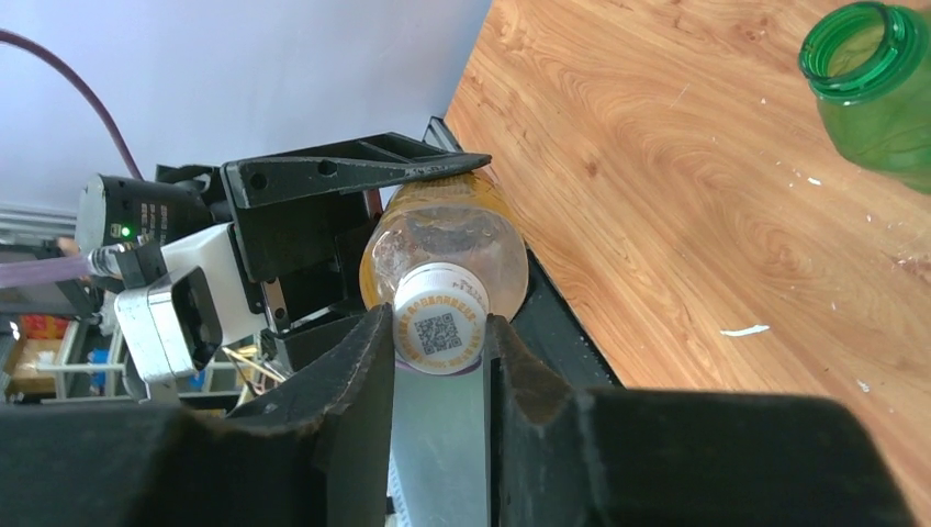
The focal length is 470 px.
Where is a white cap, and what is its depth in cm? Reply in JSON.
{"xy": [440, 299], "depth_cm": 13.9}
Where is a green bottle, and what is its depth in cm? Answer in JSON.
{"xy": [864, 55], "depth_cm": 15.3}
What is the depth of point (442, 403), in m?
0.668
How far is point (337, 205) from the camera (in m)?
0.267
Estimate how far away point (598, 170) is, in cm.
45.7
